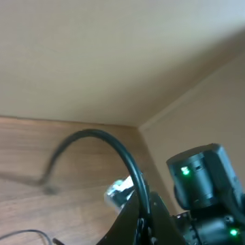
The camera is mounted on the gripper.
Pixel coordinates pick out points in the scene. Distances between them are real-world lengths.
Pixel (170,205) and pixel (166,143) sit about 26.7 centimetres from each other.
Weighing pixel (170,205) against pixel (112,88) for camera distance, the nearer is pixel (112,88).
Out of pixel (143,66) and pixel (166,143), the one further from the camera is pixel (166,143).
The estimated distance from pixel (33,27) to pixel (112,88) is 32.3 centimetres.
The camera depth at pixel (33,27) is 44.2 centimetres.
